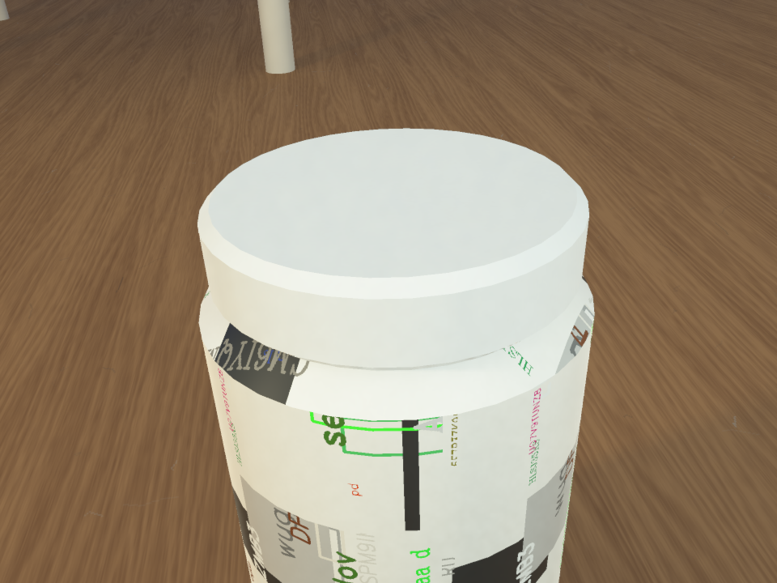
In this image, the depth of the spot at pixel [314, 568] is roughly 121 mm.
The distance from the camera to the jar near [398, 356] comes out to 98 mm.
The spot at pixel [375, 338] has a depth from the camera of 97 mm.
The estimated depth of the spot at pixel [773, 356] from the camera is 286 mm.
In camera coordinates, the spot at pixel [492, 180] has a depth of 120 mm.
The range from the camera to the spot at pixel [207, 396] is 277 mm.
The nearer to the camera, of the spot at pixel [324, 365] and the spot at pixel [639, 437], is the spot at pixel [324, 365].
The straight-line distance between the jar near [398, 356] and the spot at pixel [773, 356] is 241 mm.
